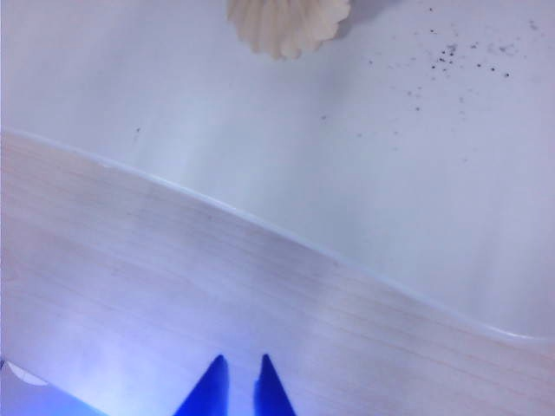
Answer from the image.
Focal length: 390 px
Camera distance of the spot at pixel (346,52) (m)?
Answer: 0.209
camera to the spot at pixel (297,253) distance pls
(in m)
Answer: 0.250
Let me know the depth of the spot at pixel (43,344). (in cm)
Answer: 28.2
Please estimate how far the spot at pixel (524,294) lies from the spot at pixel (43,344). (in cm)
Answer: 30.1
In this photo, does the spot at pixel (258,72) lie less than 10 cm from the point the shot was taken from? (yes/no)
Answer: No
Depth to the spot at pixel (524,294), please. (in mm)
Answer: 163
